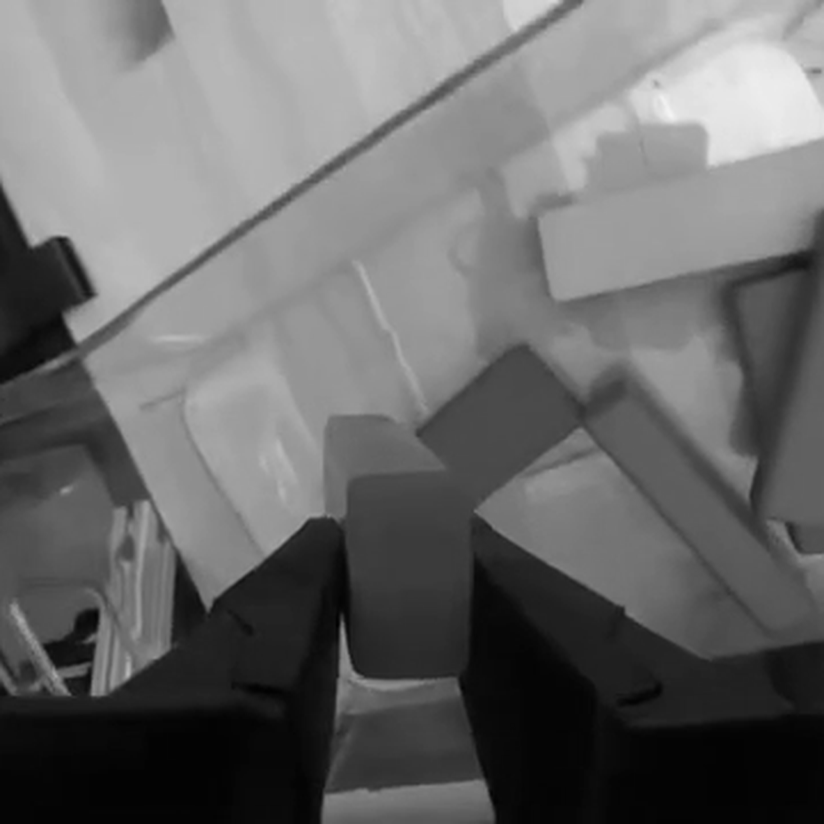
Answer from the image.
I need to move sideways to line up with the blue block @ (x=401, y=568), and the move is 0.1 inches to the left.
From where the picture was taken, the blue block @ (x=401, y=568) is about 3.5 inches away.
